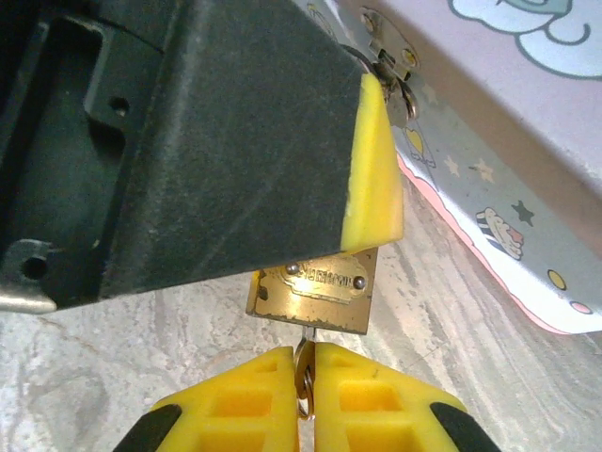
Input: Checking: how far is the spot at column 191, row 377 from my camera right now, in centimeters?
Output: 13.8 cm
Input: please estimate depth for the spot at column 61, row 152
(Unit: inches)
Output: 2.1 in
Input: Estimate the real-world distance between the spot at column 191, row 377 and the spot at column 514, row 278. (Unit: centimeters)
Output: 11.7 cm
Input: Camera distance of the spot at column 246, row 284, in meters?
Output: 0.146 m
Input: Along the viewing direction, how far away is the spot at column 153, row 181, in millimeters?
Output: 50 mm
